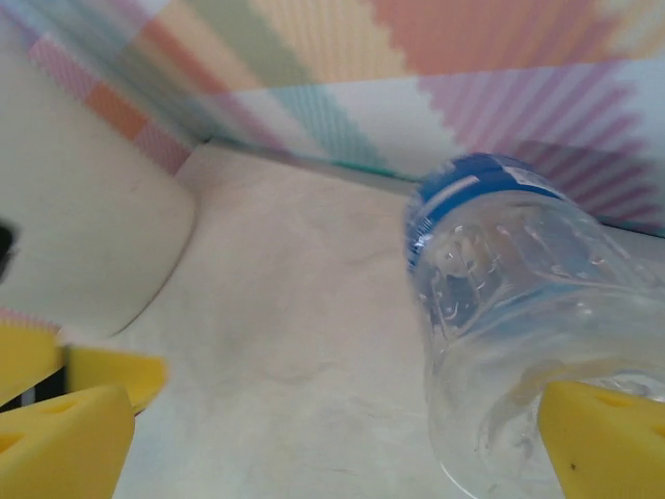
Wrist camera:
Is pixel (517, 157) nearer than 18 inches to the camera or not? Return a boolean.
true
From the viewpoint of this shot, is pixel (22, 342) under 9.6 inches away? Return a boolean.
true
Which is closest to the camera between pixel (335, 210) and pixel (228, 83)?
pixel (335, 210)
